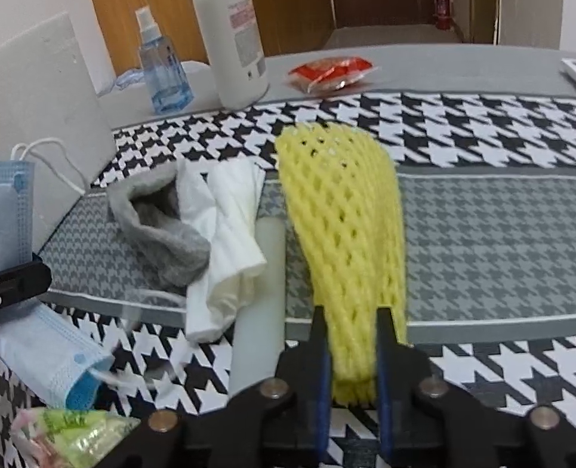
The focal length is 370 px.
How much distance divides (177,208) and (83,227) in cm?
12.0

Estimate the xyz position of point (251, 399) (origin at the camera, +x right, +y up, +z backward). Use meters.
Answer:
(-0.009, -0.036, -0.075)

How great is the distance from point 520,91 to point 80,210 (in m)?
0.417

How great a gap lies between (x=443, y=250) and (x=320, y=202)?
80 mm

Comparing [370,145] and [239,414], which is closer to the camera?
[239,414]

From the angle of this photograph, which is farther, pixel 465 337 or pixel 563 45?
pixel 563 45

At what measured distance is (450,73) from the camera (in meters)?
0.319

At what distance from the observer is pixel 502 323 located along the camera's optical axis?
5.23 inches

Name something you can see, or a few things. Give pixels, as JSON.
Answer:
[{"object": "gray sock", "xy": [160, 228]}, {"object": "yellow foam net", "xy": [345, 222]}]

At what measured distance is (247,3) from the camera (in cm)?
30.3

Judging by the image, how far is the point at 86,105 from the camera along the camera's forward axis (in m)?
0.297

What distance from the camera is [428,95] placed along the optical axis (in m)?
0.292

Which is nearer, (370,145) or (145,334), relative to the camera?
(370,145)

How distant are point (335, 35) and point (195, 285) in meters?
3.526

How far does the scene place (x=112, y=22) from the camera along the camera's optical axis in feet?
4.304

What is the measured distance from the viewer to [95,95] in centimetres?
30.7

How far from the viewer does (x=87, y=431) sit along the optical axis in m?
0.103

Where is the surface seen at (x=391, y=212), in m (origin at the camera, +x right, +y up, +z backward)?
(0.040, 0.008, -0.138)
